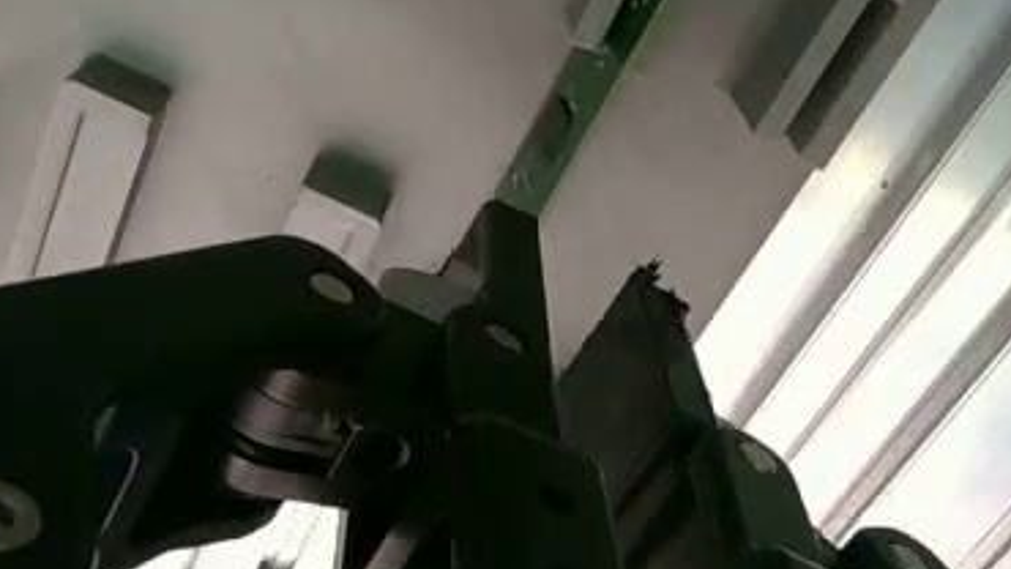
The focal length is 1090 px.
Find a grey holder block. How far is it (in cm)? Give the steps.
Location: (856, 6)
Opposite edges: (780, 12), (885, 76)
Span in the image = √((885 − 780)² + (76 − 12)²) = 123 px
Actual span ≈ 2.2 cm
Distance from the camera = focal length × actual span / span in the image = 1090 × 2.2 / 123 = 19.5 cm
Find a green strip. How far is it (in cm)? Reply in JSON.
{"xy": [588, 77], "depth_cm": 19.5}
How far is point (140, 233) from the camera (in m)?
0.223
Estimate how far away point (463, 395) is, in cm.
10.5
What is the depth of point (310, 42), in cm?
20.4
